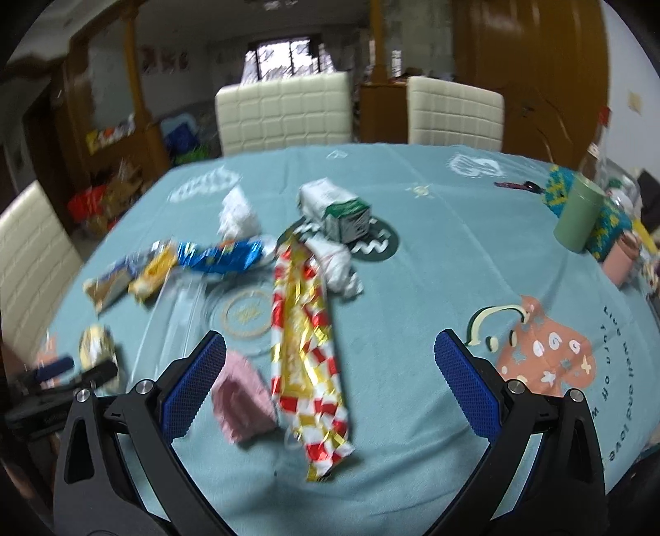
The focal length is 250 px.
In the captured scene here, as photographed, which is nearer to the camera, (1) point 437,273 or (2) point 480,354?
(2) point 480,354

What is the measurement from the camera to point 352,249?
0.948ft

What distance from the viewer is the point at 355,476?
4.76 inches

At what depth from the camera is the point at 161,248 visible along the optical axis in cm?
27.1

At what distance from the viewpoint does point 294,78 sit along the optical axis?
22.97 inches

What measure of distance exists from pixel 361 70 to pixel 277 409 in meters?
5.33

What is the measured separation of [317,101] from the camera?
61.7 cm

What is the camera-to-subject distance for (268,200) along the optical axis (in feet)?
1.28

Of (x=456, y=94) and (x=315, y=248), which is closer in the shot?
(x=315, y=248)

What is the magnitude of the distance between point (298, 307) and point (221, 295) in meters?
0.10

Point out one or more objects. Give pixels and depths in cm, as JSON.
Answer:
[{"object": "red-and-gold wrapper", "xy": [305, 342], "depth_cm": 18.3}, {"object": "pink wrapper", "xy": [243, 400], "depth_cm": 12.4}]

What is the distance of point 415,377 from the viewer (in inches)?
6.81

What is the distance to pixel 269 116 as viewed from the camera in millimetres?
637

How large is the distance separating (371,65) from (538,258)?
197.6 centimetres

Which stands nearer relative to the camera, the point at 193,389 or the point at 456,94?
the point at 193,389

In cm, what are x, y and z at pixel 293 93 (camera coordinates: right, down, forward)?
(-10.4, -48.8, 60.3)

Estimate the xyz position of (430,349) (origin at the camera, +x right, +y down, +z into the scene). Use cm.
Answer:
(8.3, 7.0, 18.9)

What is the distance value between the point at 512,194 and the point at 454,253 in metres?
0.28
